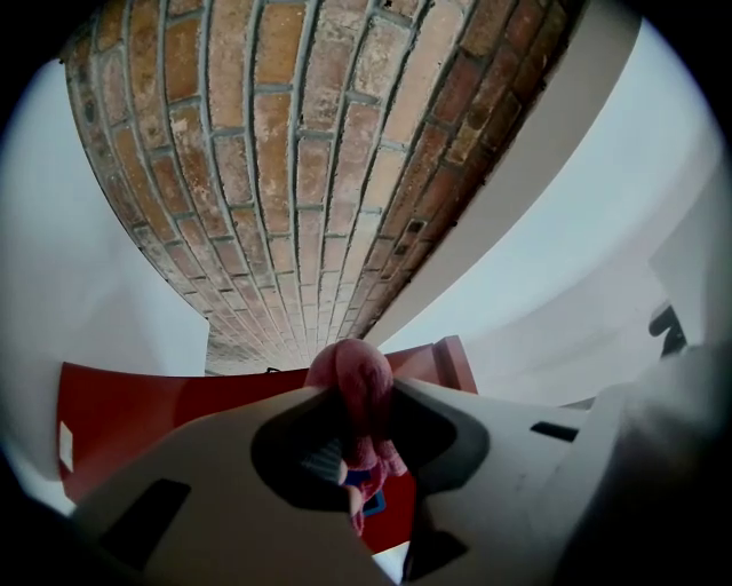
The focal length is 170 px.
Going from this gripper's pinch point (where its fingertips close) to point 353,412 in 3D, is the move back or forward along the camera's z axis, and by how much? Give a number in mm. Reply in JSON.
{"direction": "back", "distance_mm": 31}

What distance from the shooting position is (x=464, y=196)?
1.012ft

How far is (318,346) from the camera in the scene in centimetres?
104.1

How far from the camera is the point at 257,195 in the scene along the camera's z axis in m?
0.228

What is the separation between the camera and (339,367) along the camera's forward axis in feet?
0.285

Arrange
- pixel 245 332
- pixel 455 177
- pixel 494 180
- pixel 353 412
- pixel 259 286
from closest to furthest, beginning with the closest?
1. pixel 353 412
2. pixel 494 180
3. pixel 455 177
4. pixel 259 286
5. pixel 245 332

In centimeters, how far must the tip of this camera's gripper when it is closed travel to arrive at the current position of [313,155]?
28.2

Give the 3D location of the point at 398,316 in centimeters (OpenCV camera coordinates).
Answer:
(11.4, 7.4, 57.0)

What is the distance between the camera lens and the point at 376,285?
1.820ft

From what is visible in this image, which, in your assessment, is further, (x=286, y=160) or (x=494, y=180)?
(x=494, y=180)

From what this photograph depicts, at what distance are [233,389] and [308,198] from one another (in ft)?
0.929

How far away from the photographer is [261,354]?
0.982 m

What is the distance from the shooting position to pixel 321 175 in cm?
23.3

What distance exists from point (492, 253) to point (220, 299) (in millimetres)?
679

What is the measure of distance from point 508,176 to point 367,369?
0.343 meters

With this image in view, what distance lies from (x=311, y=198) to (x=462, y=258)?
11.88 inches

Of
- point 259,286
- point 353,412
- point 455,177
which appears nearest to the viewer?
point 353,412

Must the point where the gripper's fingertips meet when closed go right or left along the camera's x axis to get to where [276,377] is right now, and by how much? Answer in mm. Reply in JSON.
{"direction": "left", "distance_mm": 80}

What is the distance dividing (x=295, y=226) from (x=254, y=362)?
4.211 feet

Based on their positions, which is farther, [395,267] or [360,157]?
[395,267]

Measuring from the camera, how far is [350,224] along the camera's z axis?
1.085ft

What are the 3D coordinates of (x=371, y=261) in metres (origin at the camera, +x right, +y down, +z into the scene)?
(0.017, -0.086, 0.445)

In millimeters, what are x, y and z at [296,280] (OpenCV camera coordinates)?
(-183, -36, 445)

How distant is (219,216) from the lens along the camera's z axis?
0.765 ft

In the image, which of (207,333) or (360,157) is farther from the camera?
(207,333)

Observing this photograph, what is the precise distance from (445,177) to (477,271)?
0.192 meters

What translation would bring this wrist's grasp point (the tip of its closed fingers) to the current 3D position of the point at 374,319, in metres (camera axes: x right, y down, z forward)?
(0.039, 0.070, 0.714)
